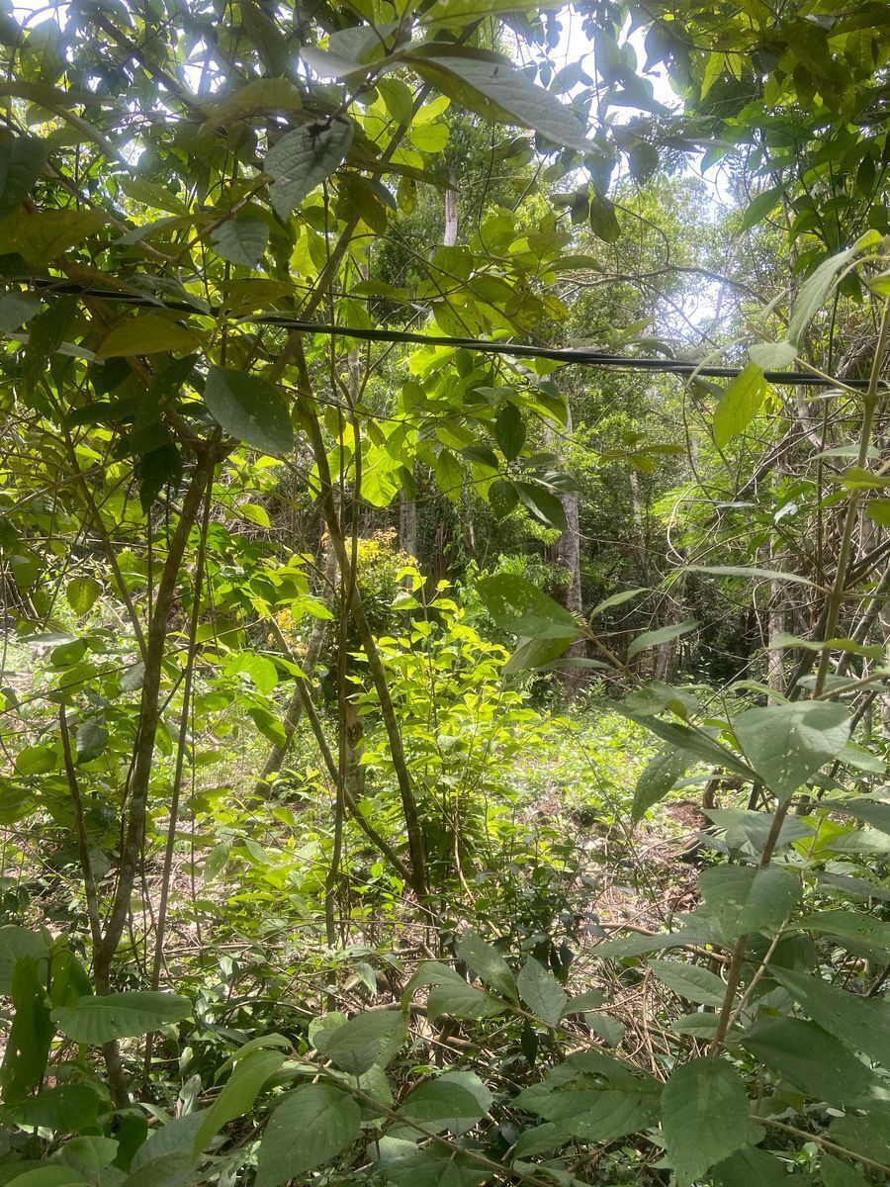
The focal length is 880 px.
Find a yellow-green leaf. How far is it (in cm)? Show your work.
Location: (146, 337)
Edges: (102, 342), (195, 333)
Apparent size = √((195 − 102)² + (342 − 333)²) = 93 px
True size ≈ 15.3 cm
Distance from the camera = focal length × true size / apparent size = 880 × 15.3 / 93 = 144.8 cm
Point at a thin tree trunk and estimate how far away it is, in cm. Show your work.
Location: (367, 635)
Edges: (296, 350), (423, 901)
Apparent size = √((423 − 296)² + (901 − 350)²) = 565 px
True size ≈ 181.2 cm
Distance from the camera = focal length × true size / apparent size = 880 × 181.2 / 565 = 282.2 cm
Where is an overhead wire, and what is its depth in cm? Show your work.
Location: (458, 344)
Edges: (31, 291), (861, 386)
Apparent size = √((861 − 31)² + (386 − 291)²) = 835 px
True size ≈ 186.7 cm
Distance from the camera = focal length × true size / apparent size = 880 × 186.7 / 835 = 196.8 cm
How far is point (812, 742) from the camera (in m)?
1.067
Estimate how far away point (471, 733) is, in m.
4.000
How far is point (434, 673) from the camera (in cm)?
412.0
